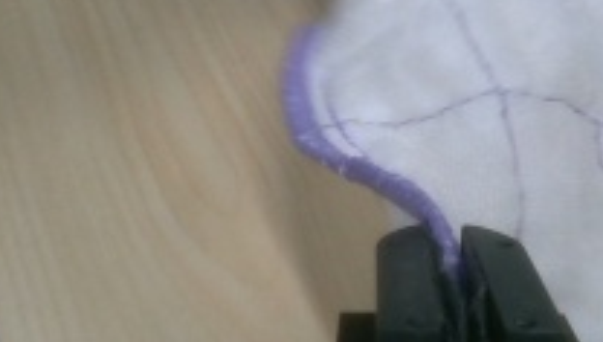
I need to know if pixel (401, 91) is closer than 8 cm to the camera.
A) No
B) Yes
A
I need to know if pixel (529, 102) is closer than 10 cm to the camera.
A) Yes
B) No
B
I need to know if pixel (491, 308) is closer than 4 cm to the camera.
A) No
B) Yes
A
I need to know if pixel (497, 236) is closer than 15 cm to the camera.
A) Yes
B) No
A
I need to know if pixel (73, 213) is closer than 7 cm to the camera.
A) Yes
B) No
B
